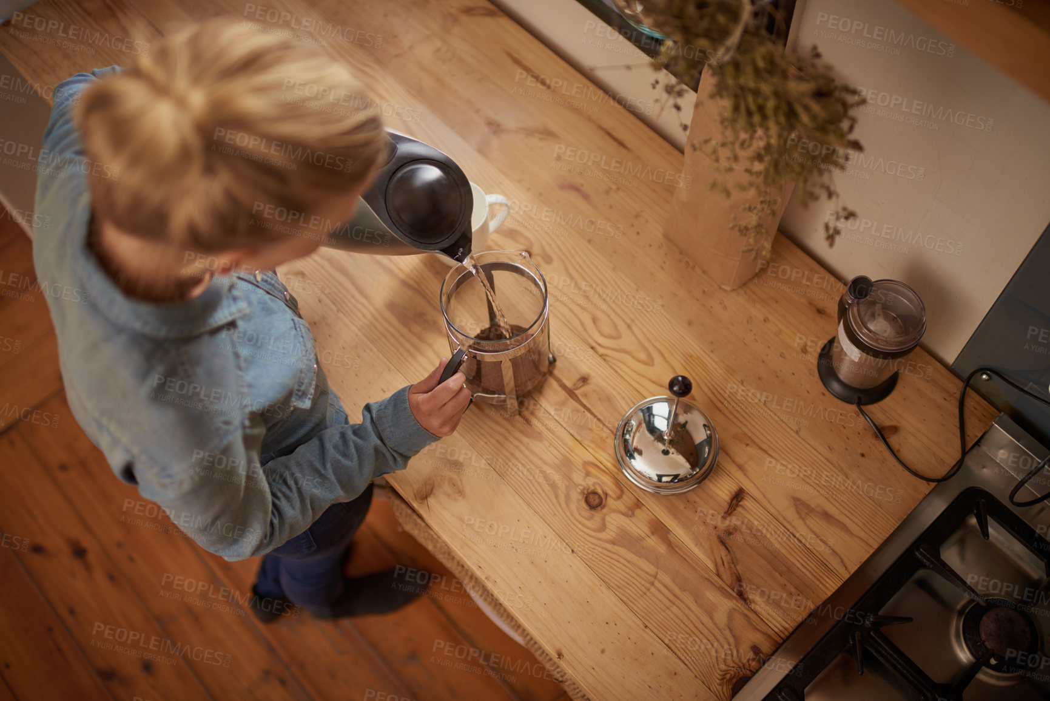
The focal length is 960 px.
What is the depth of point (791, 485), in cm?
106.1
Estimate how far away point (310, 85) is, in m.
0.71
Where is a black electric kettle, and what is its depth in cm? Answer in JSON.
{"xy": [410, 206], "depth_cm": 97.1}
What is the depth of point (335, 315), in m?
1.17
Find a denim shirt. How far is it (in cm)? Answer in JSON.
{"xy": [201, 383], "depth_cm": 79.7}
